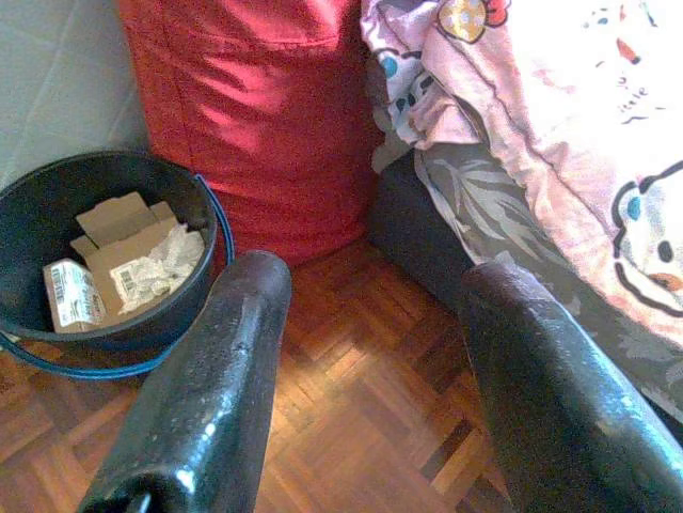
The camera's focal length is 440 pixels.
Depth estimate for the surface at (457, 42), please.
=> Roughly 53.8 cm.
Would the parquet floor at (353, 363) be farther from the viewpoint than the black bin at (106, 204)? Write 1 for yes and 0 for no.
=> 1
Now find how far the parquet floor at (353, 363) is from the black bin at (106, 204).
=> Roughly 49.7 cm.
